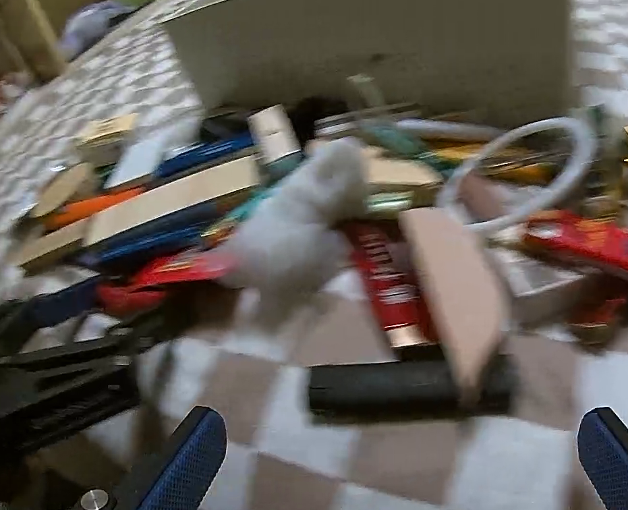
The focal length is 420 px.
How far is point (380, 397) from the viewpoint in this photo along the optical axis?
0.458 ft

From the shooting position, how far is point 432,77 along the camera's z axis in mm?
236

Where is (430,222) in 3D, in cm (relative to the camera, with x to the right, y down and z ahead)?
(4.8, -1.4, 16.7)

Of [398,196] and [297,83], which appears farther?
[297,83]

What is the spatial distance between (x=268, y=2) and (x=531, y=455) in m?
0.288

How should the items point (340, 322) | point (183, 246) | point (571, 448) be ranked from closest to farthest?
1. point (571, 448)
2. point (340, 322)
3. point (183, 246)

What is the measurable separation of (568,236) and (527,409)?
0.224 ft

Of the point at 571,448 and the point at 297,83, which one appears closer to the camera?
the point at 571,448

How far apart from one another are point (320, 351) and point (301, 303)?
2.7 cm

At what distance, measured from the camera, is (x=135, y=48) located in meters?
0.659

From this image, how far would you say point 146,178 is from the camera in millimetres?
279

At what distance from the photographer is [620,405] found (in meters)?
0.111

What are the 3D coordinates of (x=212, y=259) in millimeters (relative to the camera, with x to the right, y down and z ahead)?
(-47, 1, 190)

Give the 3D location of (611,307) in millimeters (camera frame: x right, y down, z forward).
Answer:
(110, 18, 126)

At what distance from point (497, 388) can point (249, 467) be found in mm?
100

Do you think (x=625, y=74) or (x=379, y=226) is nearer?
(x=379, y=226)

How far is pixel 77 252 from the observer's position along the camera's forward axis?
0.275 metres

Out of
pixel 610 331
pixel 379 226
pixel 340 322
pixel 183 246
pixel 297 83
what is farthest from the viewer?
pixel 297 83

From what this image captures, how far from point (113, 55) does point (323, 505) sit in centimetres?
83.9

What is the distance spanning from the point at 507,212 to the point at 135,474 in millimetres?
175

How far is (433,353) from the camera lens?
147 millimetres

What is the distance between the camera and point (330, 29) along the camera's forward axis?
24.0cm

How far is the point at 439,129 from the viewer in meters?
0.222
